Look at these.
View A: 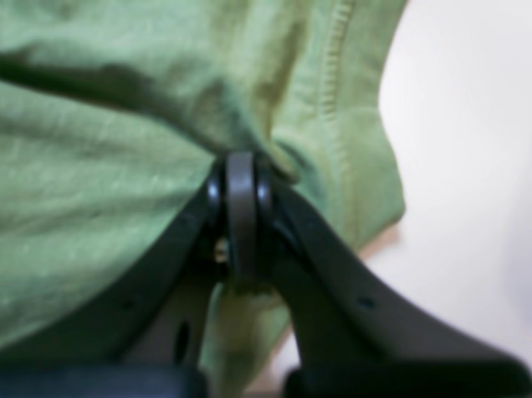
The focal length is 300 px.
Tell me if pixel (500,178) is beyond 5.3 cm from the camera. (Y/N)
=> Y.
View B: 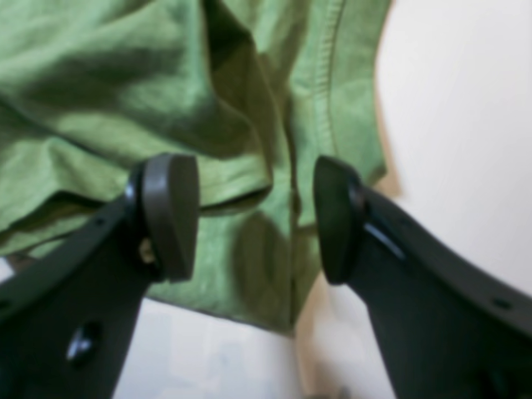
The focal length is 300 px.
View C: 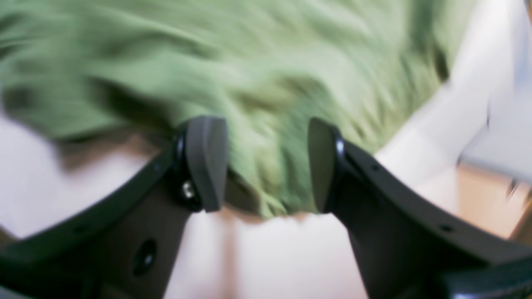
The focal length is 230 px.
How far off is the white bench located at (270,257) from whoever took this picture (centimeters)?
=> ~28.1 cm.
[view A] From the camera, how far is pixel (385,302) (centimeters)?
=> ~6.0 cm.
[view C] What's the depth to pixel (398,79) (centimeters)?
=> ~27.1 cm.
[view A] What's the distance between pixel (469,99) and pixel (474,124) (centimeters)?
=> ~1.0 cm.
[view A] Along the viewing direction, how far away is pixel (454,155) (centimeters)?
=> ~11.9 cm.
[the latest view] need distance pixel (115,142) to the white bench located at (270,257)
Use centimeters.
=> ~21.4 cm.
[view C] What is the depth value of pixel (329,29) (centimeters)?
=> ~20.9 cm.
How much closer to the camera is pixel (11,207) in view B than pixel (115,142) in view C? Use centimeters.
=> 2.5 cm.
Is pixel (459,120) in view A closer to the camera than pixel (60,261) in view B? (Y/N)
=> N.
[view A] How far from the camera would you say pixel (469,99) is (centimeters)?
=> ~11.9 cm.
